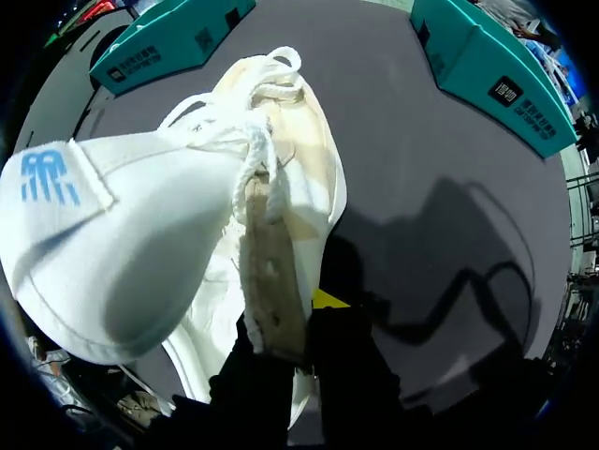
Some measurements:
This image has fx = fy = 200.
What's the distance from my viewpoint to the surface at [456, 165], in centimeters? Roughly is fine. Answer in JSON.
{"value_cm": 19}

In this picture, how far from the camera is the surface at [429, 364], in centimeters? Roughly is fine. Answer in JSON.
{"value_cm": 16}

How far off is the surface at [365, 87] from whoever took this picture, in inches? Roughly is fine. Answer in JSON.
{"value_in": 8}

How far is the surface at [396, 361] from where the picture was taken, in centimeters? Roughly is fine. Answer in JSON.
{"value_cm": 16}

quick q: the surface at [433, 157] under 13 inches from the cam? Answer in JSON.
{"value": true}

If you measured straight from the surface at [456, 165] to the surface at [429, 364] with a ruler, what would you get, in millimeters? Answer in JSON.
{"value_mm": 253}

